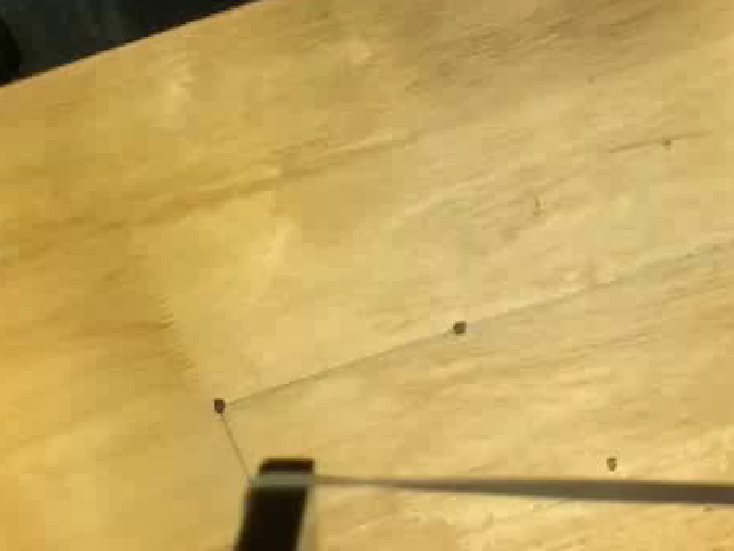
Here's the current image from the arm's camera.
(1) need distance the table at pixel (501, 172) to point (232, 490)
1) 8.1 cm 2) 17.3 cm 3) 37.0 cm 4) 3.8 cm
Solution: 2
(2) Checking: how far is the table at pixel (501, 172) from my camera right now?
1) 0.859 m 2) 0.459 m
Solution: 2
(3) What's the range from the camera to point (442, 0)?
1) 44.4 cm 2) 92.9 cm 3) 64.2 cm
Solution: 1
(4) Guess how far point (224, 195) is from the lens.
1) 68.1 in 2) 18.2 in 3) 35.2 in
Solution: 2
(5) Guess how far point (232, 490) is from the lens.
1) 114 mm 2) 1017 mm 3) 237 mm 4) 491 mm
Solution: 4
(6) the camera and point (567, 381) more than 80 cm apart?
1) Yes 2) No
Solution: 2
